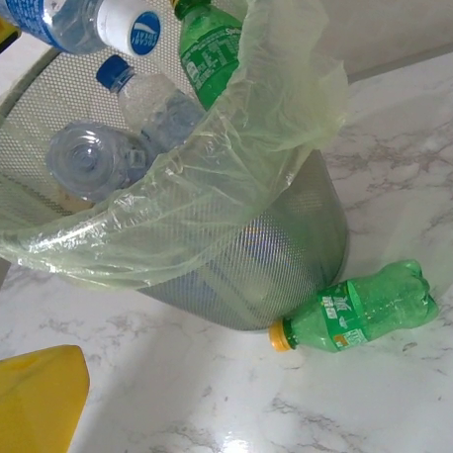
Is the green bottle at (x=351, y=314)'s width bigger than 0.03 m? yes
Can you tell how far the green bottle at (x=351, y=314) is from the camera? 0.350 m
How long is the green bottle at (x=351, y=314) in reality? 0.158 m
